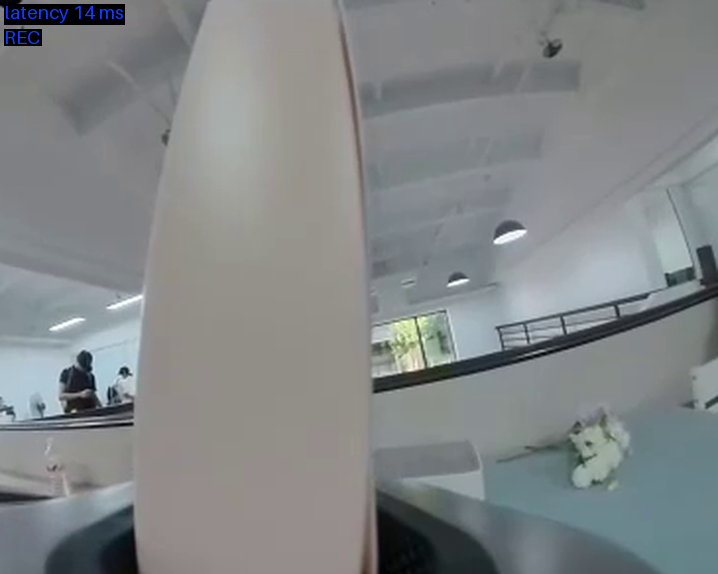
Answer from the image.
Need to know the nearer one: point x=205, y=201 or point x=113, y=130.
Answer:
point x=205, y=201
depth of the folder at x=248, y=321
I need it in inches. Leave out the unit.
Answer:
2
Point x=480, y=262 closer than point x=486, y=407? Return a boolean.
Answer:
false
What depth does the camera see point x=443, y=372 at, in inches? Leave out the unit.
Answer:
31
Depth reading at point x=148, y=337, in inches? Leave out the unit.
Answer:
2
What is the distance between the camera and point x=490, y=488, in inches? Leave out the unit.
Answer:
22
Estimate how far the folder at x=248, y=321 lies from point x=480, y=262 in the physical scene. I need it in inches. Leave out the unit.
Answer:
235
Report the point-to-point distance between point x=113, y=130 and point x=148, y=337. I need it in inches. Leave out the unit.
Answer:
130
